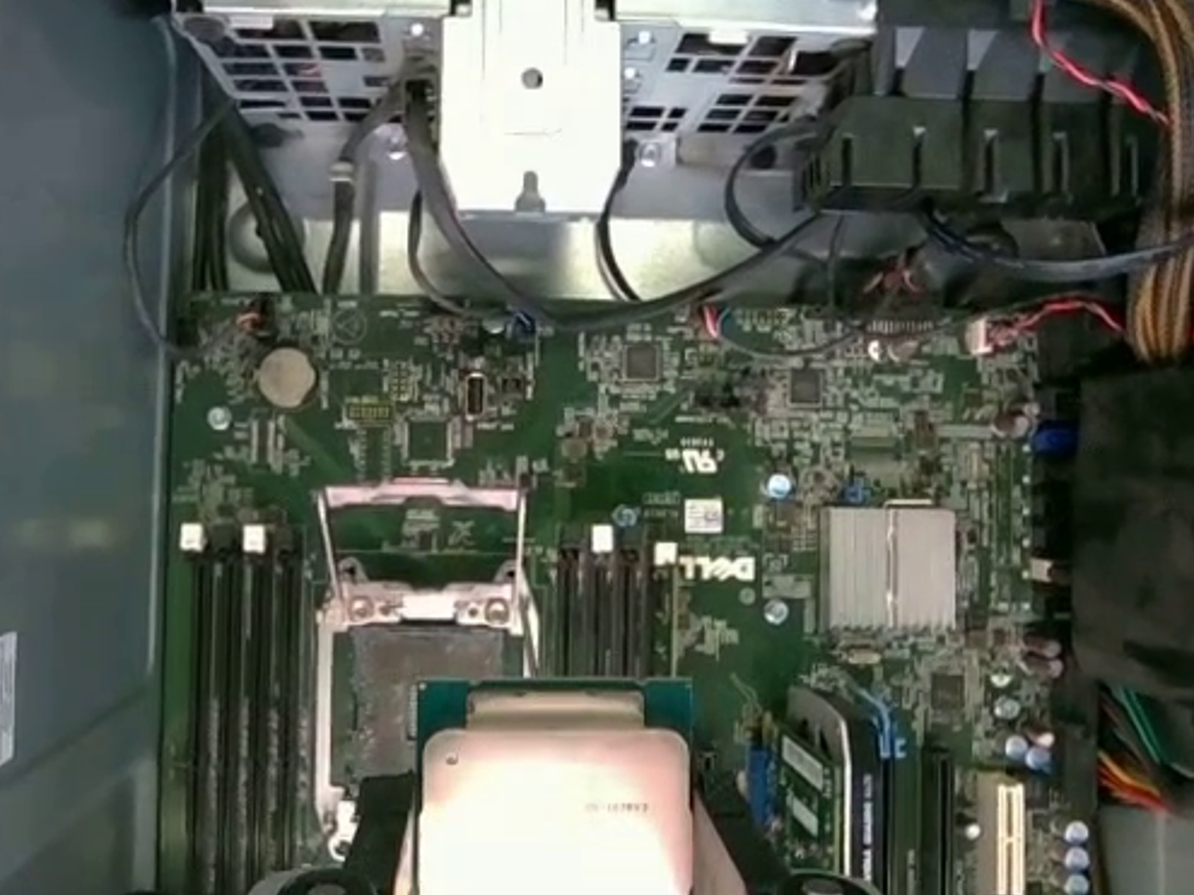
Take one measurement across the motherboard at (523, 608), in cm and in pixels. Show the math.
Actual size ≈ 30.3 cm
Edge pixels: (167, 600), (1038, 620)
Apparent size = sqrt((1038 - 167)^2 + (620 - 600)^2) = 871 px
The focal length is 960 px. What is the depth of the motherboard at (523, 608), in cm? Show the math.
Depth = focal length * actual size / apparent size = 960 * 30.3 / 871 = 33.4 cm
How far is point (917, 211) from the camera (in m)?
0.290
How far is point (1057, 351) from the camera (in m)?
0.327
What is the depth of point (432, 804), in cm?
14.8
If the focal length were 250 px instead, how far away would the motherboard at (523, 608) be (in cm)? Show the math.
Depth = focal length * actual size / apparent size = 250 * 30.3 / 871 = 8.7 cm
